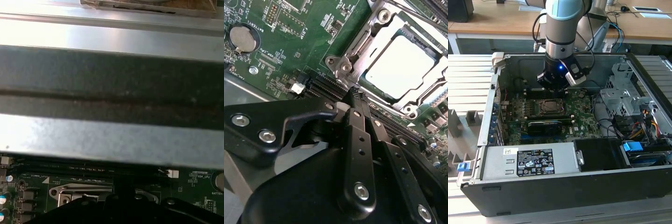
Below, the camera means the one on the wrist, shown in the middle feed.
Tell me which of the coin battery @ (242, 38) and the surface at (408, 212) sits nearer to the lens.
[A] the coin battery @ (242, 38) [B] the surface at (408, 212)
B
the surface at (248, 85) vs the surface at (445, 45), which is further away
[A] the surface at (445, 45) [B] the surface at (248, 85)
B
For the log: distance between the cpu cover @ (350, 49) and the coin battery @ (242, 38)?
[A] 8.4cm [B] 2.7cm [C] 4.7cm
A
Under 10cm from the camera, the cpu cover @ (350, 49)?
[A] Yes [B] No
B
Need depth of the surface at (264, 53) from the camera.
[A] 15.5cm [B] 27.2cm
A
